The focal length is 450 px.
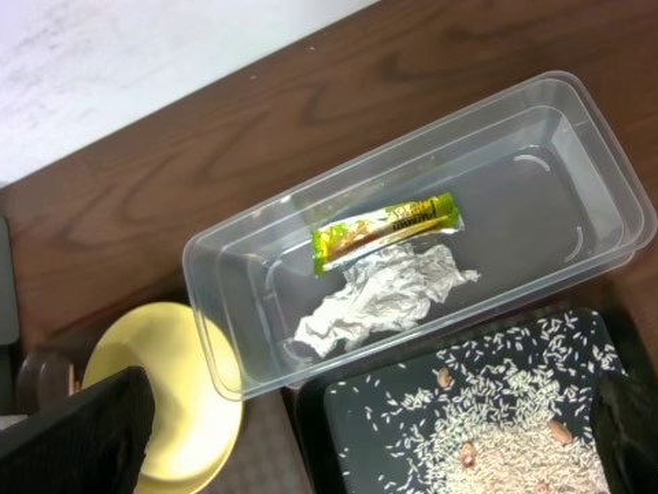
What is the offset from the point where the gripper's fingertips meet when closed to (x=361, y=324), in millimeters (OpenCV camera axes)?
(20, 31, 284)

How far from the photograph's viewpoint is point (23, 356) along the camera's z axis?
0.538 meters

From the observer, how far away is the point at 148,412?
10.0 cm

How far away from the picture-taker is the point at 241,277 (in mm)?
415

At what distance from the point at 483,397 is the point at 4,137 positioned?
1.861 ft

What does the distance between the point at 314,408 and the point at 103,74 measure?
393mm

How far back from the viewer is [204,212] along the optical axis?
489 mm

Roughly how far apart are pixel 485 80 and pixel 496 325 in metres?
0.228

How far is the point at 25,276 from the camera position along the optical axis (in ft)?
1.847

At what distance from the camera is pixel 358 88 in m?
0.452

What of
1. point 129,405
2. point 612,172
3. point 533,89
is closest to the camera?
point 129,405

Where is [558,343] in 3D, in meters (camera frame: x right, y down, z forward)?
(0.186, 0.078, 0.345)

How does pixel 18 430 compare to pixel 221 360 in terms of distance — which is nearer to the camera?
pixel 18 430

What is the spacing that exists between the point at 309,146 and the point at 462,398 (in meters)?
0.282

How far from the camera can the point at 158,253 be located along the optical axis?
50.1 cm

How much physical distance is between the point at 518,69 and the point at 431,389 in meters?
0.301

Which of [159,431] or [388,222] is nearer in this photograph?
[388,222]

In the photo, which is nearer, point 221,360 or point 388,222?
point 221,360

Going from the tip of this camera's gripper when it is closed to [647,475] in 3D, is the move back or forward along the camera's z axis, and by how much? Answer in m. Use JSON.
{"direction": "back", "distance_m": 0.018}

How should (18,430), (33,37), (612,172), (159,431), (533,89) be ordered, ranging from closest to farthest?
1. (18,430)
2. (612,172)
3. (533,89)
4. (33,37)
5. (159,431)

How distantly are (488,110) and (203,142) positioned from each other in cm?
31.3

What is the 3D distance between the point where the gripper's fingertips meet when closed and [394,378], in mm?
308

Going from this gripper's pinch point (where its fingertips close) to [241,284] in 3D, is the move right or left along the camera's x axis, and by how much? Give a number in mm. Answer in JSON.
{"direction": "left", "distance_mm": 86}

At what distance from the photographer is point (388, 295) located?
1.230 feet

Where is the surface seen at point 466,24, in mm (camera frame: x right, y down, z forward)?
(136, -219, 424)

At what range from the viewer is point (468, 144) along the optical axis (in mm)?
371

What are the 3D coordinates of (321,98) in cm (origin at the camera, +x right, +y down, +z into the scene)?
(-0.7, -15.5, 46.5)
